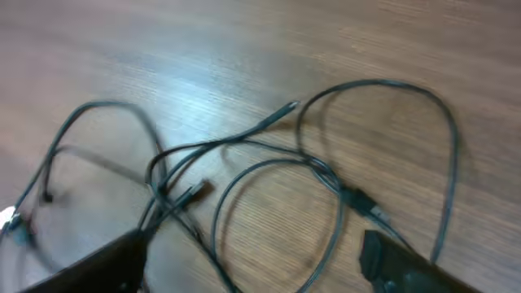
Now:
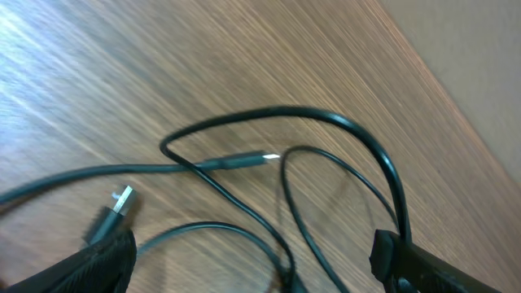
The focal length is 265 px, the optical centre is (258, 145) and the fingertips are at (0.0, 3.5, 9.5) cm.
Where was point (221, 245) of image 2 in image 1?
[287, 175]
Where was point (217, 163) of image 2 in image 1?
[263, 123]
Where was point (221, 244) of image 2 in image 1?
[286, 175]
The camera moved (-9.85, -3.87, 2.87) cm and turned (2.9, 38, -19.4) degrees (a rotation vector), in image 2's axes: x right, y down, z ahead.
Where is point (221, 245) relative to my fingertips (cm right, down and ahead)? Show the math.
In image 1: (287, 175)
Lens distortion: small
Without the rotation = (287, 175) rotated by (-2.9, -38, 19.4) degrees = (79, 171)
Parallax in x = 79 - 221 = -142 px
Pixels from centre = 79 - 258 = -179 px
Depth = (focal length * move right - pixels from centre * move ahead) / parallax = (265 * (-9.85) - (-179) * 2.87) / (-142) = (-2610.25 - (-513.73)) / (-142) = -2096.52 / (-142) = 14.8 cm
Right of the camera = (x - centre x) * depth / focal length = (221 - 258) * 14.8 / 265 = -2.1 cm
Down from the camera = (y - centre y) * depth / focal length = (245 - 145) * 14.8 / 265 = 5.6 cm
Offset = (right, down, depth) - fingertips = (-2.1, 5.6, 14.8) - (0.0, 3.5, 9.5) = (-2.1, 2.1, 5.3) cm
Between the fingers? no
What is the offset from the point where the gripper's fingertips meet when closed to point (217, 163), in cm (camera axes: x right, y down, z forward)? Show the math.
In image 1: (263, 123)
Lens distortion: small
Without the rotation = (263, 123) rotated by (-2.9, -38, 19.4) degrees = (71, 102)
Parallax in x = 71 - 217 = -146 px
Pixels from centre = 71 - 258 = -187 px
Depth = (focal length * move right - pixels from centre * move ahead) / parallax = (265 * (-9.85) - (-187) * 2.87) / (-146) = (-2610.25 - (-536.69)) / (-146) = -2073.56 / (-146) = 14.2 cm
Right of the camera = (x - centre x) * depth / focal length = (217 - 258) * 14.2 / 265 = -2.2 cm
Down from the camera = (y - centre y) * depth / focal length = (163 - 145) * 14.2 / 265 = 1.0 cm
Offset = (right, down, depth) - fingertips = (-2.2, 1.0, 14.2) - (0.0, 3.5, 9.5) = (-2.2, -2.5, 4.7) cm
Between the fingers? no
